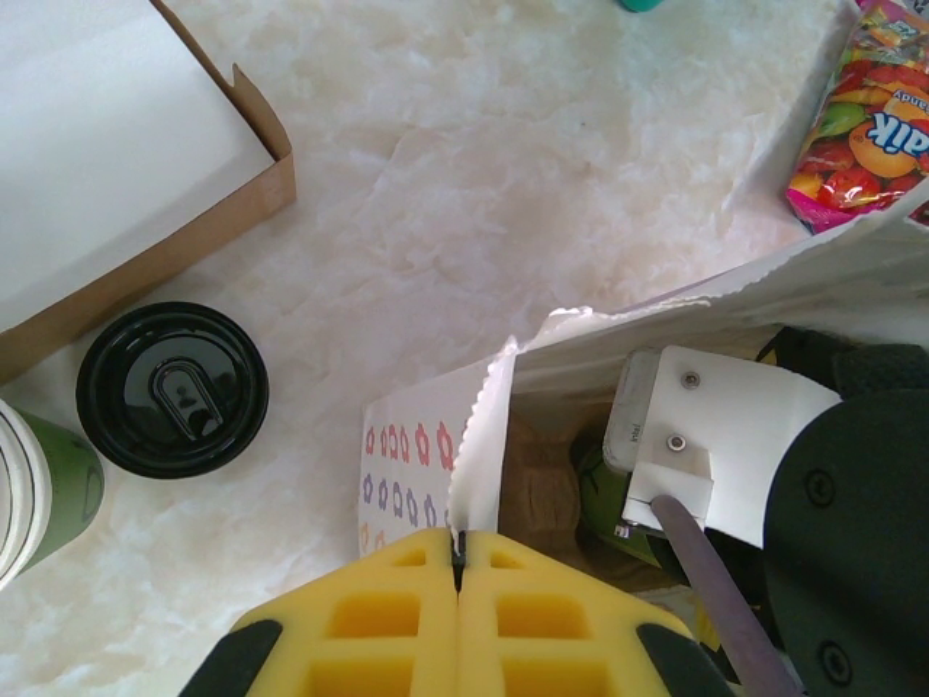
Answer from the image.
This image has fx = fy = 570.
how much do we translate the arm in the plane perpendicular to the gripper's axis to target the open brown box at pixel (x=131, y=174) Answer: Left: 18.1 cm and up: 2.3 cm.
How far does the hand have to reach forward to get level with the open brown box at pixel (x=131, y=174)? Answer: 25.2 cm.
How far are the fingers' ends from the pale green cup at pixel (x=38, y=501)? Answer: 19.0 cm.
